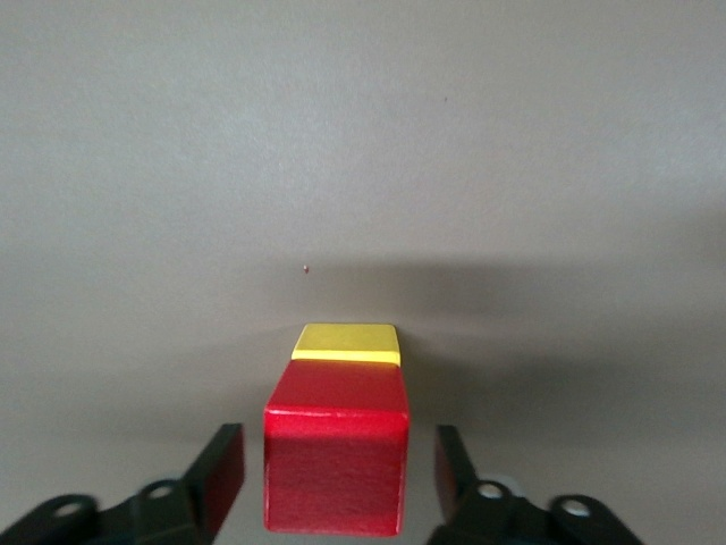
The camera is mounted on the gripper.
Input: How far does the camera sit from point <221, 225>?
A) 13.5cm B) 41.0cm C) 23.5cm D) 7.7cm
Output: C)
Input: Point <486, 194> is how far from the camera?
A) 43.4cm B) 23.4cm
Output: B)
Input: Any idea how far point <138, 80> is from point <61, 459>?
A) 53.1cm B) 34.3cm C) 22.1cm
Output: C)
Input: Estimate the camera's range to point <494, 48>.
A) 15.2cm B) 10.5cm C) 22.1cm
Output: C)
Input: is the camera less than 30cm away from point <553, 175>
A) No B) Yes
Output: B)
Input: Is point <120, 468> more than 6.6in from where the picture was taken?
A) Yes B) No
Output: A)
